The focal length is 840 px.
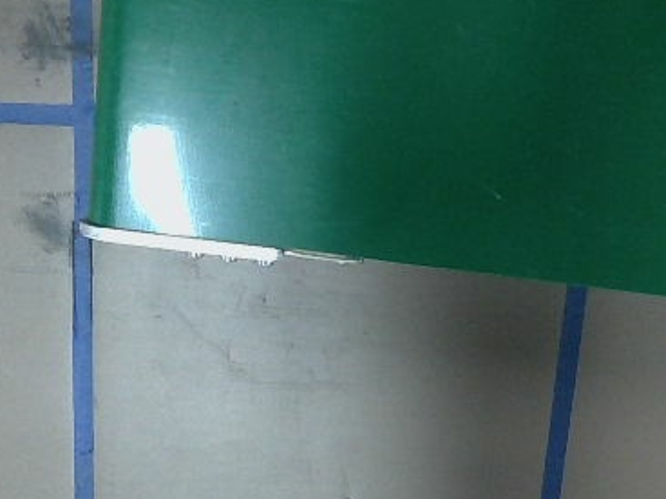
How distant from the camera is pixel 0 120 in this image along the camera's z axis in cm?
39.5

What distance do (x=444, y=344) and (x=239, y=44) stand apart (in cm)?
18.2

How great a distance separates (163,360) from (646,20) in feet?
0.88

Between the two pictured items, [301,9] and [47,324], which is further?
[47,324]

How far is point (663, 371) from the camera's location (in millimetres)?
417

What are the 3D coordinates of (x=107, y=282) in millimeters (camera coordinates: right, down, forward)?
(-111, 17, 411)

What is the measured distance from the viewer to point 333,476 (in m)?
0.43

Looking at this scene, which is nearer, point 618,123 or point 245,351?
point 618,123

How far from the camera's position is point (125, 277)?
410 mm

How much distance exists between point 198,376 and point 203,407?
0.02 m

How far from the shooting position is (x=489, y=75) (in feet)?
1.06

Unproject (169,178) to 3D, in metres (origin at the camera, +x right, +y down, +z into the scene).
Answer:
(-0.065, -0.028, 0.330)

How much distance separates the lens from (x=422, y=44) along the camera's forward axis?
0.32 meters

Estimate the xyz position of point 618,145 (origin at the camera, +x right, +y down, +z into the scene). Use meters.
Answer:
(0.111, -0.041, 0.329)

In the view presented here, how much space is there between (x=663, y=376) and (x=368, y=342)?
147 mm

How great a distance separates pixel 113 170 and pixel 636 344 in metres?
0.26

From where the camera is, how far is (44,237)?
0.41 meters

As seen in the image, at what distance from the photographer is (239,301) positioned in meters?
0.41

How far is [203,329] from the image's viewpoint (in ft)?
1.36

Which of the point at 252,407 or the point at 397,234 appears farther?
the point at 252,407

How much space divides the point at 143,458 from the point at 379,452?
0.12 meters
